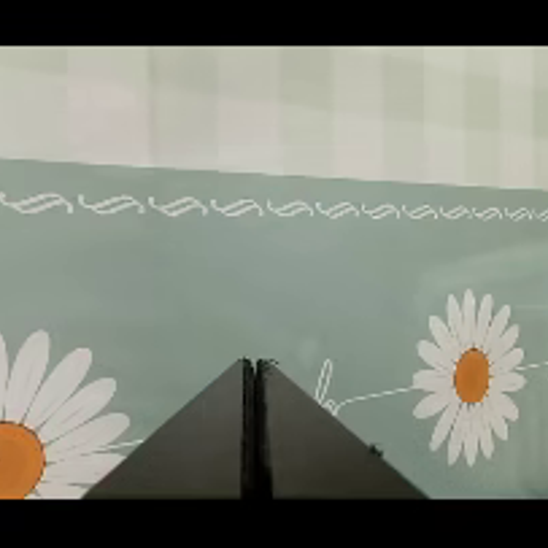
Tell me how far into the scene point 292,282 sits, measured from the camera. In centimetres, please. Leave out the unit.
=> 36.4
How far off is point 4,444 from whoever took this picture in centimetres? Leave out the unit.
=> 27.4
Ranking point 106,419 and point 476,373 by distance from the camera, which comes out farther?
=> point 476,373
How far does point 41,252 lie from the point of view of this shot in centimetres? Leave out the unit.
=> 28.6
If you measured straight from point 4,444 to point 476,373 with a ruler, what would you get in centimetres? Leave out the unit.
=> 31.3
Find out if point 160,122 is farther than 10 cm from the camera
Return a boolean.
=> True
